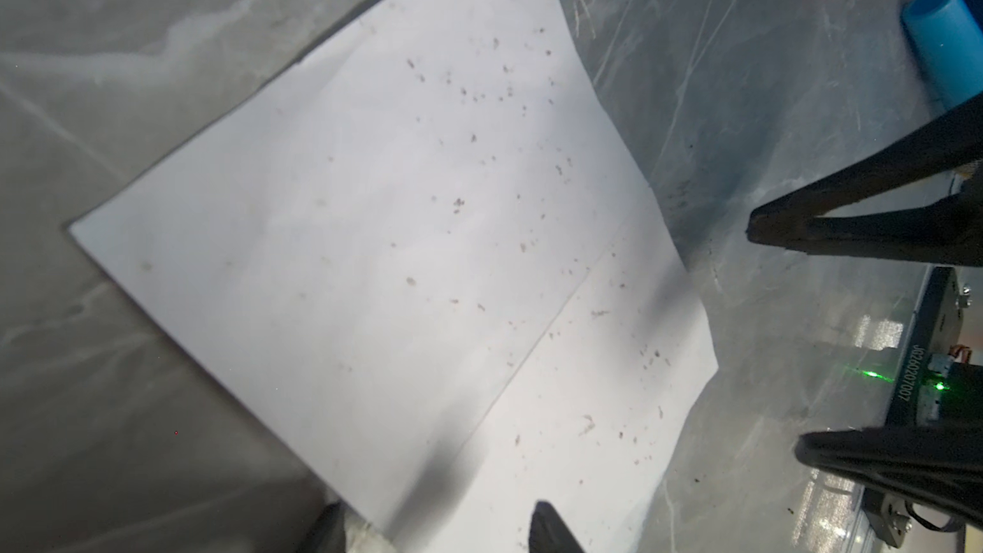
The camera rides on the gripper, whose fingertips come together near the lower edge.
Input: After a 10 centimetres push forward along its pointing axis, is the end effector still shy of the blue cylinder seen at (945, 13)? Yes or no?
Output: yes
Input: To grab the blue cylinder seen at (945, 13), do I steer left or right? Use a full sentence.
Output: To reach the blue cylinder seen at (945, 13), the hand has to go right.
